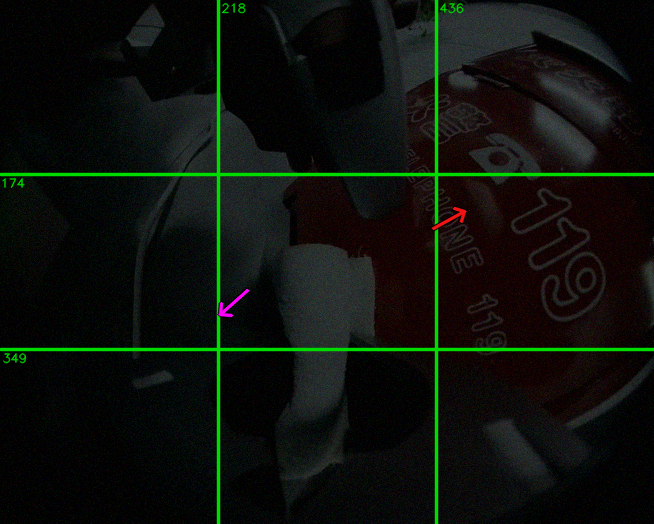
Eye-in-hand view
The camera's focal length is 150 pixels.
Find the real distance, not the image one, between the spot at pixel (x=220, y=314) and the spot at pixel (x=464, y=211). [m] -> 0.223
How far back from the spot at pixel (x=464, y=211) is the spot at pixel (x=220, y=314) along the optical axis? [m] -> 0.066
